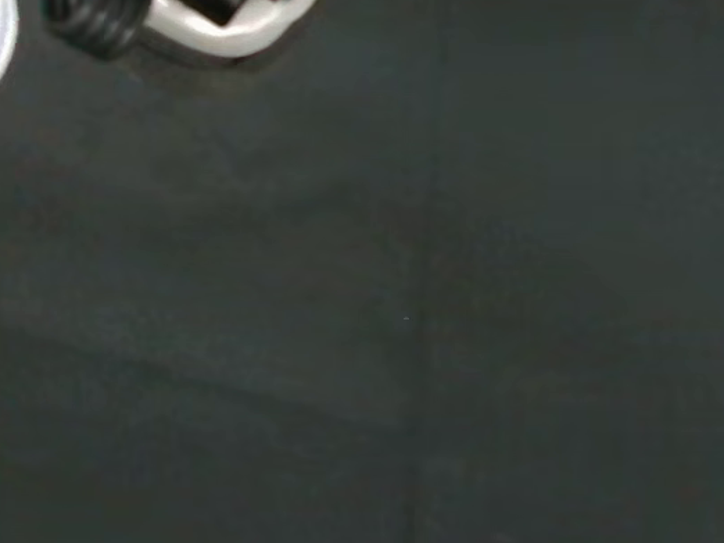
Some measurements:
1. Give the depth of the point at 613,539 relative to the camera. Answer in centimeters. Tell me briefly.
That's 38.6 cm.
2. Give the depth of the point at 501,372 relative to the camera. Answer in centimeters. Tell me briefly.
That's 39.7 cm.
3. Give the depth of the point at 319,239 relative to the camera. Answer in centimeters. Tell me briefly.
That's 38.4 cm.
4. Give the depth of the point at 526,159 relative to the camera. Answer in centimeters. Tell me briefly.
That's 46.0 cm.
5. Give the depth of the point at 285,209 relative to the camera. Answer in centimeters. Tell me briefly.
That's 38.3 cm.
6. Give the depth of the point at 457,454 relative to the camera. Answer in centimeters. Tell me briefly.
That's 37.0 cm.
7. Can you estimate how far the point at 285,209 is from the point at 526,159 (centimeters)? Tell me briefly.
roughly 14.9 cm
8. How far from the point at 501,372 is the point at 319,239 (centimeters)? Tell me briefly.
Looks like 10.6 cm.
